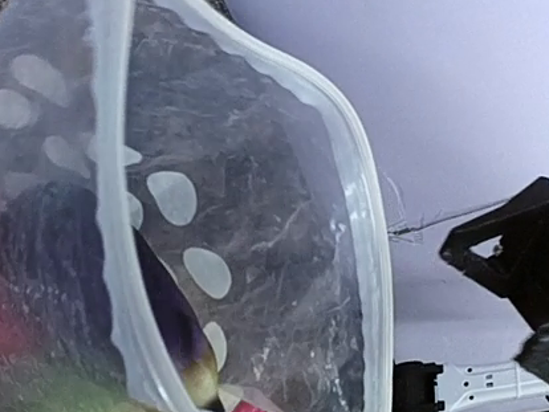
The distance from the camera to pixel 448,76 comes out to 25 inches.
The distance from the camera to pixel 428,110 is 26 inches.
The direct distance between pixel 308,61 and pixel 480,186 works out to 13 inches.
The additional distance from the camera to pixel 471,153, beyond pixel 535,203, is 18 inches.
The range from the camera to pixel 422,220 is 28 inches.
Pixel 308,61 lies at roughly 29 inches from the camera.
In camera coordinates, pixel 480,186 has a depth of 26 inches.
The Euclidean distance from pixel 422,220 to pixel 448,76 measures 9 inches.
